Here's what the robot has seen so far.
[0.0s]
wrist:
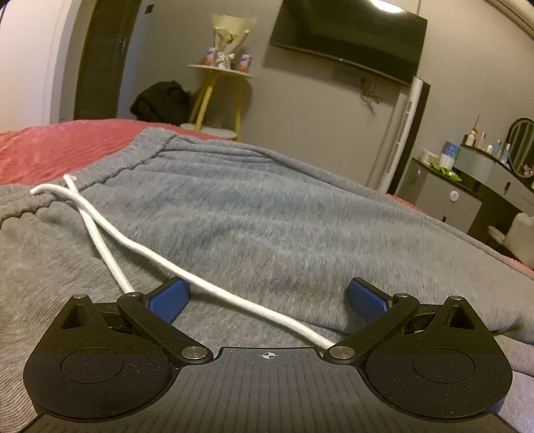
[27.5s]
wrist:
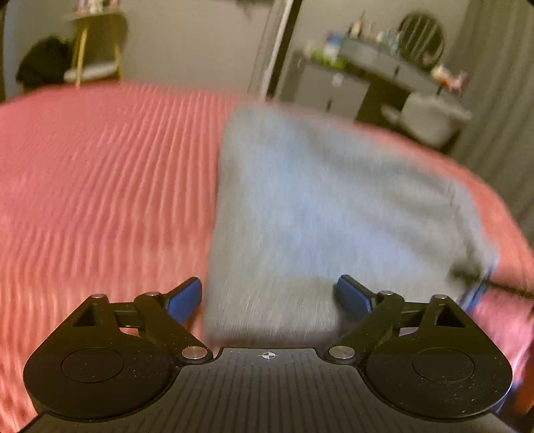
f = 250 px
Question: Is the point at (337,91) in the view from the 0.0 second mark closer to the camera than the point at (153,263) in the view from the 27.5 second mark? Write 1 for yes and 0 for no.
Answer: 0

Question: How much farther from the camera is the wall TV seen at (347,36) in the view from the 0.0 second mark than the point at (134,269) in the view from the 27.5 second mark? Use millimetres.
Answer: 1063 mm.

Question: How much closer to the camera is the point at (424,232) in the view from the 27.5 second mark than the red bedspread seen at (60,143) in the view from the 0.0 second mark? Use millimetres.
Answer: 108 mm.

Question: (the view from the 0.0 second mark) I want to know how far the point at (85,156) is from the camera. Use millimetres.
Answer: 269 mm.

